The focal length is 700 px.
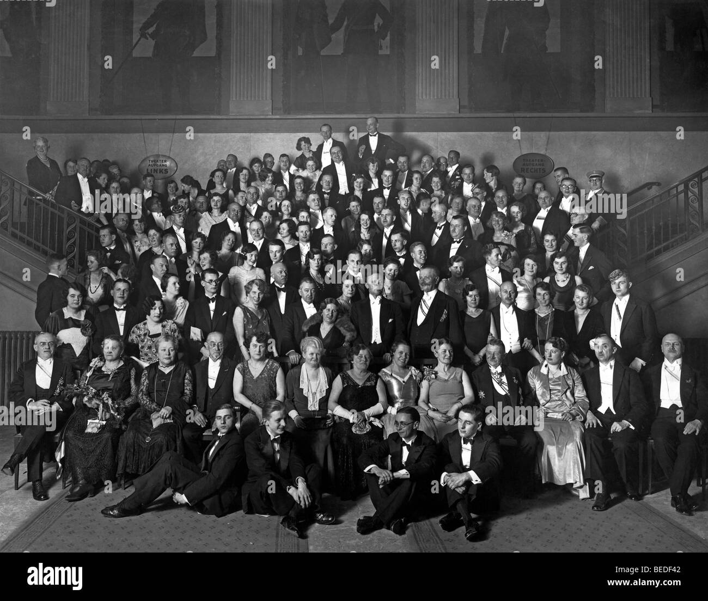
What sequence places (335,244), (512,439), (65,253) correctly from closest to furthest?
(512,439) → (335,244) → (65,253)

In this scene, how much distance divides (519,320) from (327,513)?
2.30 metres

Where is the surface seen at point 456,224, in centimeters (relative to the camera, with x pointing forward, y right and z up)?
(682, 100, 75)

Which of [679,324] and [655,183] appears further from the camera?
[655,183]

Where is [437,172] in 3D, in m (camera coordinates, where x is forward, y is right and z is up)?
(8.55, 1.02, 1.56)

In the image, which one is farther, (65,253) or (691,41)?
(691,41)

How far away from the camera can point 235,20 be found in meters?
10.0

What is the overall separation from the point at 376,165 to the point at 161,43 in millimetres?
4045

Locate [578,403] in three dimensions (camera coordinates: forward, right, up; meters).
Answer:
(5.20, 1.67, -0.77)

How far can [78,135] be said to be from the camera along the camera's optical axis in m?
10.5

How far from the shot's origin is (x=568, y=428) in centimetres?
508

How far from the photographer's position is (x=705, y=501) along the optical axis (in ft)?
16.1

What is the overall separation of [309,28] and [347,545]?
7.67 meters

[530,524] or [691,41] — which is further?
[691,41]

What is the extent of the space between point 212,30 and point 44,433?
686 cm

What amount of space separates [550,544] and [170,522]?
2.40 metres

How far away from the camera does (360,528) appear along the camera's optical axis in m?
4.38

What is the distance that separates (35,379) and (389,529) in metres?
2.96

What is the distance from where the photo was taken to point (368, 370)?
547cm

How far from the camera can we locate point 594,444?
4977 millimetres

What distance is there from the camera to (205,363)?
5.32 metres

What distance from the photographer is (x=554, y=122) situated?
10.3m
